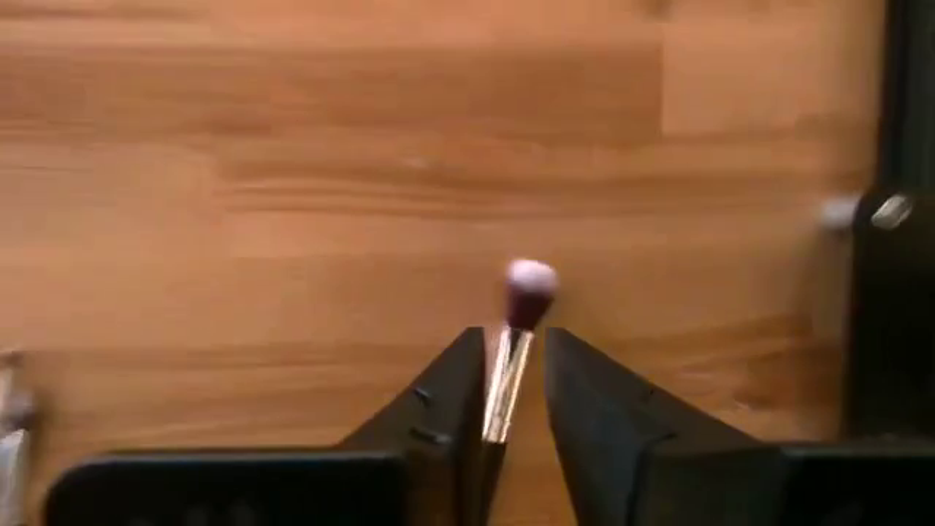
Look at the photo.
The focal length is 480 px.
Up/down (gripper camera) from the tool axis to the brush at (514, 351) = Down.
the brush at (514, 351) forward offset from the jaw tips along the approach axis = 7 centimeters.
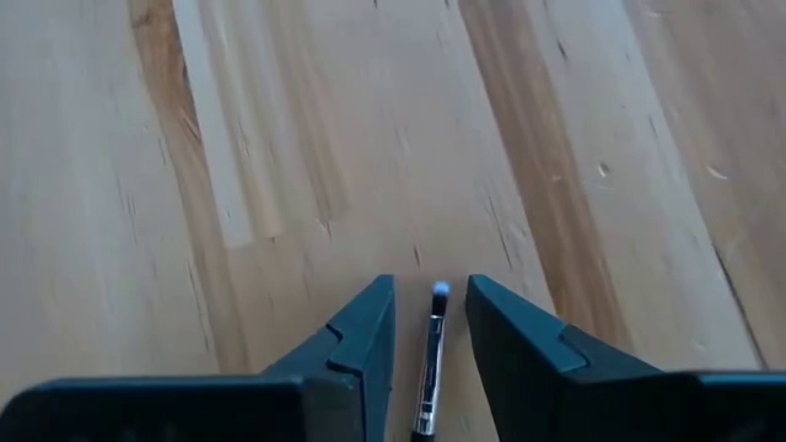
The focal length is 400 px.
Up/down (gripper camera) from the tool axis to the brush at (431, 356) = Down.
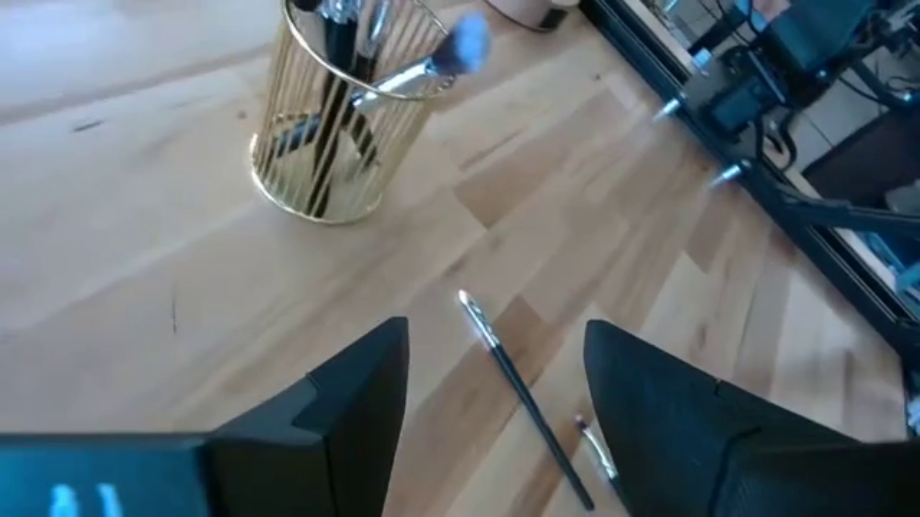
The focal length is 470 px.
Up/down (gripper camera) from the tool axis to the cup at (341, 129) = Up.
